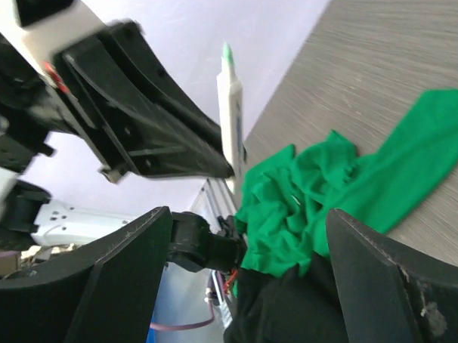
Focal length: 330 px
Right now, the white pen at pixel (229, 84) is 6.8 centimetres from the gripper tips.
